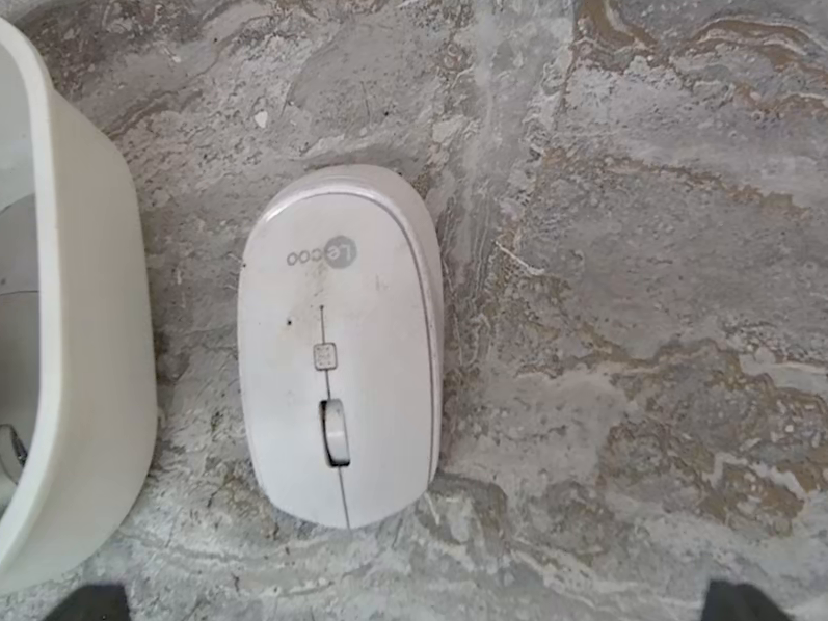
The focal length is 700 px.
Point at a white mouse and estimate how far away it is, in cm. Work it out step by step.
Location: (339, 272)
Edge pixels: (238, 346), (441, 346)
Size in the image = 441 − 238 = 203 px
Actual size ≈ 5.8 cm
Depth = focal length × actual size ÷ size in the image = 700 × 5.8 ÷ 203 = 20.0 cm
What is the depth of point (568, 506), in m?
0.19
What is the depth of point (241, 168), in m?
0.25
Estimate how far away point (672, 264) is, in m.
0.20
